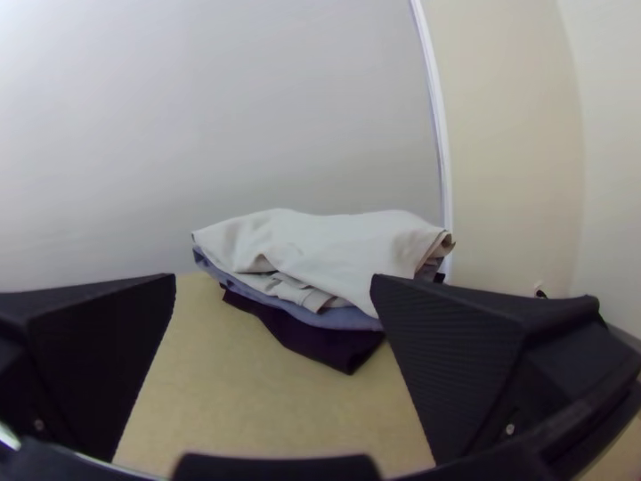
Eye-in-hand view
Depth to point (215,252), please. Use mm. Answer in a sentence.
The camera is separated from point (215,252) by 388 millimeters.
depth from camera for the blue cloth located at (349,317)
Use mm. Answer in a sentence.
Measured from the camera, the blue cloth located at (349,317) is 295 millimeters away.
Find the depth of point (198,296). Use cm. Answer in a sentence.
In camera coordinates, point (198,296) has a depth of 44.6 centimeters.
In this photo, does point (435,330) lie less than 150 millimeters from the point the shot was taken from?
yep
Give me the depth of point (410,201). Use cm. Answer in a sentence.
The camera sees point (410,201) at a depth of 72.7 centimeters.
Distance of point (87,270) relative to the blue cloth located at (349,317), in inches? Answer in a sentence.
The direct distance between the blue cloth located at (349,317) and point (87,270) works out to 23.7 inches.
